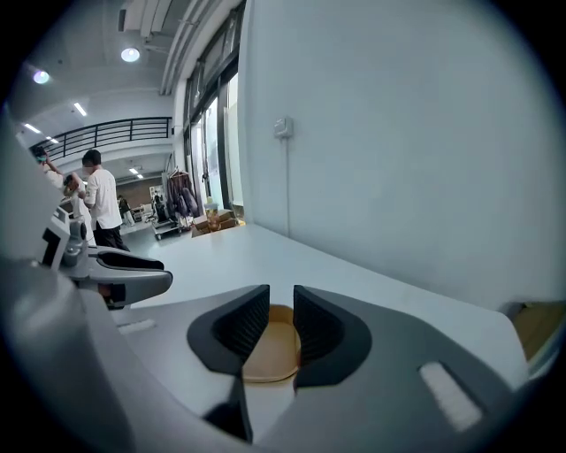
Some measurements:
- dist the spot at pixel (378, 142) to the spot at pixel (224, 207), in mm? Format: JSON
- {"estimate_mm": 1835}
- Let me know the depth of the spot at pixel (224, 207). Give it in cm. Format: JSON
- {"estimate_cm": 178}
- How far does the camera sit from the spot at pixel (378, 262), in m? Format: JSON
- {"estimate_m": 0.40}
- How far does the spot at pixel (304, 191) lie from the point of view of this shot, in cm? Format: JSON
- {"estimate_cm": 56}
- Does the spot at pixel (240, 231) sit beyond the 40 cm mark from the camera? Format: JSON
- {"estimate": true}
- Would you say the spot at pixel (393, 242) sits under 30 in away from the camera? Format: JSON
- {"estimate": true}
